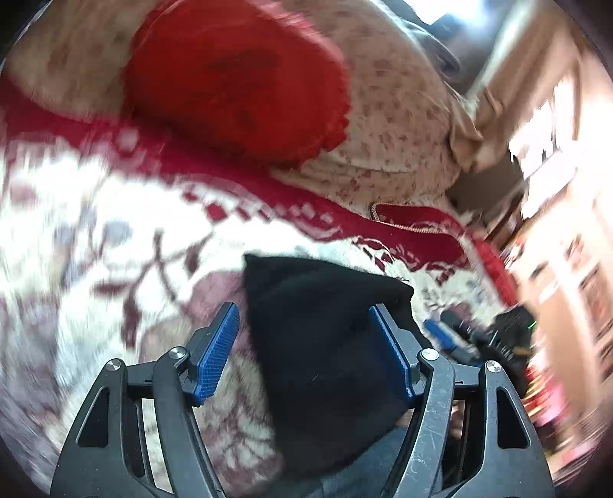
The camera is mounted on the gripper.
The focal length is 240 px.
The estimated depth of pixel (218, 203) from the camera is 22.2 cm.
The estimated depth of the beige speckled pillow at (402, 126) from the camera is 60.9 cm.
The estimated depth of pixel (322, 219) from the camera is 33.5 cm.
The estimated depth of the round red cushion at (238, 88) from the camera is 26.5 cm.
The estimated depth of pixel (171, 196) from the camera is 18.9 cm.
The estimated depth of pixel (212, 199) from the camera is 22.1 cm.
